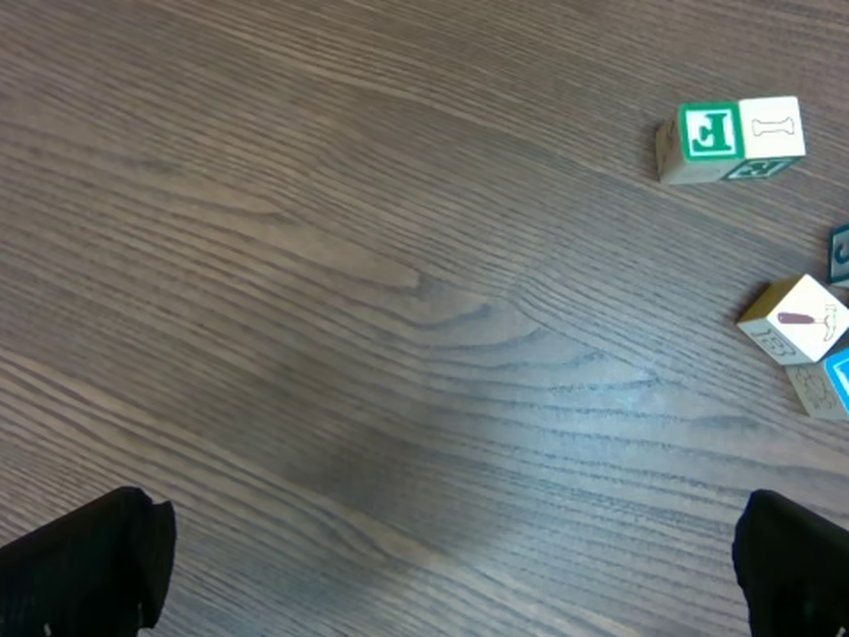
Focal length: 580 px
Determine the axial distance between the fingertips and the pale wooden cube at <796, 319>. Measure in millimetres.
168
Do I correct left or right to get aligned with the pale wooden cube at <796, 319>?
right
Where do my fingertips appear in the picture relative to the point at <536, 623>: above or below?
above
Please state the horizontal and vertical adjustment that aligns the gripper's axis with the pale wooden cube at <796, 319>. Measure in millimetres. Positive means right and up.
[170, -44]
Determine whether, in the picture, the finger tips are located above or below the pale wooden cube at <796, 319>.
below
